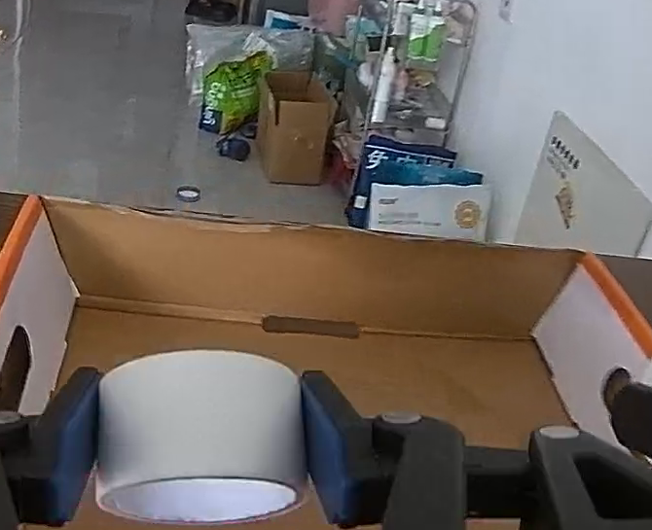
lens-to-spot at [611, 514] distance - 0.3 ft
less depth (the spot at [577, 346] vs the spot at [566, 102]) - The spot at [577, 346]
measured depth of the spot at [496, 473] - 0.3 ft
